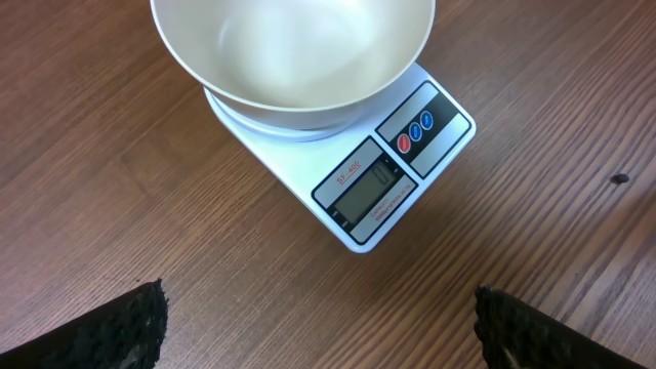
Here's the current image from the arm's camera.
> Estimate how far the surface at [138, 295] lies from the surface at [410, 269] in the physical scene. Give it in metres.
0.216 meters
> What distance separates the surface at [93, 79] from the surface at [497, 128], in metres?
0.356 meters
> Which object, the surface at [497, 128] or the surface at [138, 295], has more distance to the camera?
The surface at [497, 128]
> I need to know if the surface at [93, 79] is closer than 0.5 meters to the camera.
Yes
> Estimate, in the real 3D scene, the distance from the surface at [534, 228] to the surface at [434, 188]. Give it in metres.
0.092 meters
